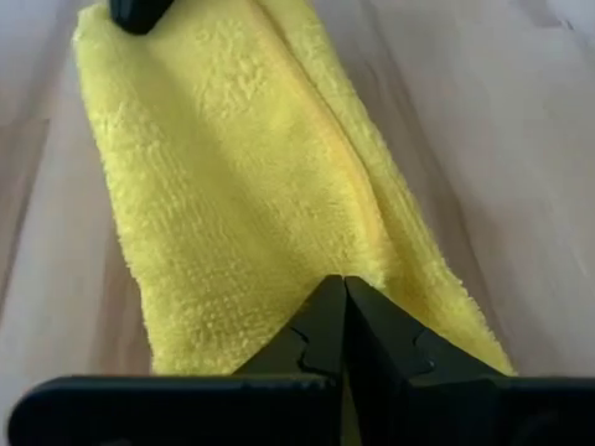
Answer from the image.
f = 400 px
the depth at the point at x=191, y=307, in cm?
10.3cm.
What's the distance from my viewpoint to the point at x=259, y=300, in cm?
10.2cm.
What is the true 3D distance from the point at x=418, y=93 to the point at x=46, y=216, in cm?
13.8cm.
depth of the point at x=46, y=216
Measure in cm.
13.1cm.
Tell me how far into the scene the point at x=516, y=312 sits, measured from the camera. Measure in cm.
11.0cm.
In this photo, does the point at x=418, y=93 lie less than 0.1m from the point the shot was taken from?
No.
